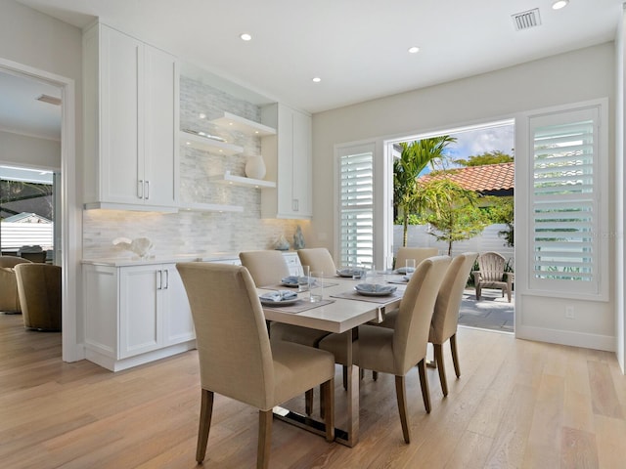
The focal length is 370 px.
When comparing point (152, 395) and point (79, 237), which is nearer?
point (152, 395)

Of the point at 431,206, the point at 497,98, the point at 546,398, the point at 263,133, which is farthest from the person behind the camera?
the point at 431,206

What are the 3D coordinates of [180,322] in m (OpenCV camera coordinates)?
(-1.23, 0.82, 3.47)

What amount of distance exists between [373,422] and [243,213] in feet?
10.8

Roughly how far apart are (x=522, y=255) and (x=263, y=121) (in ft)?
11.7

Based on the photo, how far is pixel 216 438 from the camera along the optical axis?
2020mm

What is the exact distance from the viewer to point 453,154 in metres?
8.55

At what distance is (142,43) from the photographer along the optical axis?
3.42m

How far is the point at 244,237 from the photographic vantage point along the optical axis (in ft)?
16.0

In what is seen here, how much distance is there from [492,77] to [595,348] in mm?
2958

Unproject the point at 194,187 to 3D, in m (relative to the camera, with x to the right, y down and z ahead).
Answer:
(-1.35, -0.54, 4.26)

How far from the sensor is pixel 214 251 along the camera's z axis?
14.8 ft

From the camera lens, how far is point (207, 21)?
124 inches

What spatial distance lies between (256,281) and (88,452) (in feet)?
4.57

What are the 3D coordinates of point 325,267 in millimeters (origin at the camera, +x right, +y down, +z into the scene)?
(116, 311, 3553)

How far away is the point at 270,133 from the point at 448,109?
222cm

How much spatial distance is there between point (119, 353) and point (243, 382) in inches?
73.6

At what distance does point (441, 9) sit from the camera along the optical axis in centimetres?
301

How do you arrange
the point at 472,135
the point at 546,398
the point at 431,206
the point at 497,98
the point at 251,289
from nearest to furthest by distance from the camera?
the point at 251,289 < the point at 546,398 < the point at 497,98 < the point at 431,206 < the point at 472,135

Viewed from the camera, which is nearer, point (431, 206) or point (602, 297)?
point (602, 297)

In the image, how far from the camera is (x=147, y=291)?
10.5 feet

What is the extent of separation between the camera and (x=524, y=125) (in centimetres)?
391

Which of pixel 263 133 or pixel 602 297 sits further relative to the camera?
pixel 263 133
